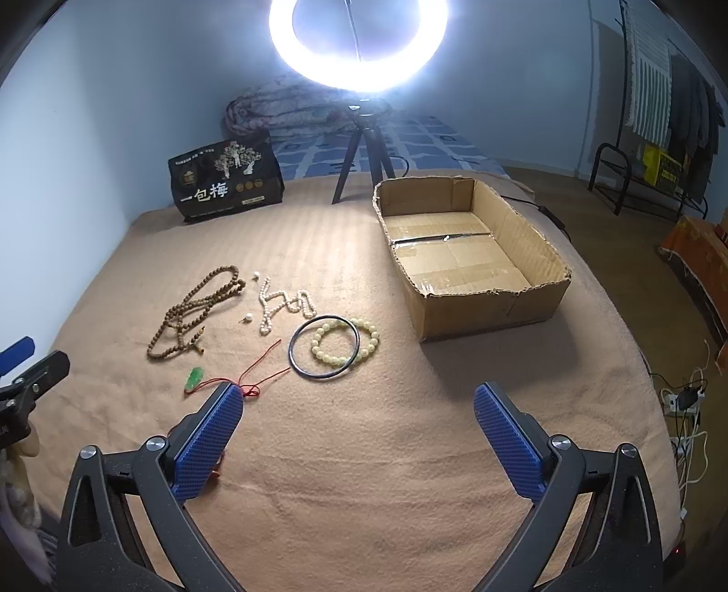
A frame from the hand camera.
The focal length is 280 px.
### how far between the spot at pixel (x=475, y=149) and the spot at pixel (x=332, y=131)
(A) 28.4 centimetres
(B) 261.6 centimetres
(C) 124.7 centimetres
(D) 59.5 centimetres
D

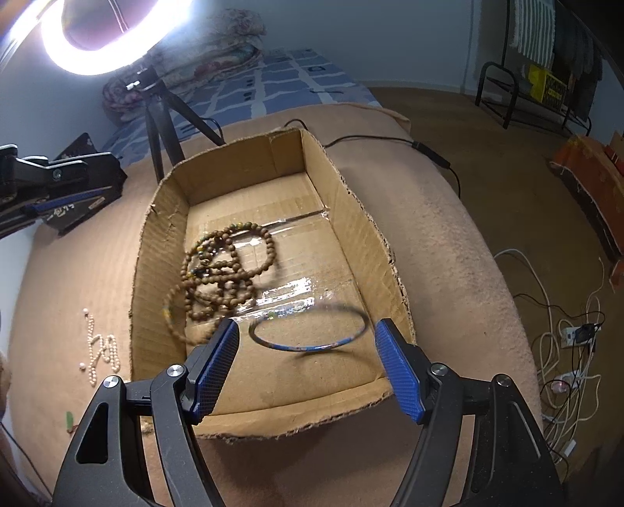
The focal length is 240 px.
### how far between the spot at pixel (x=438, y=387) and the spot at pixel (x=460, y=172)
(A) 44.3 centimetres
(B) 21.3 centimetres
(C) 92.4 centimetres
(D) 192.5 centimetres
C

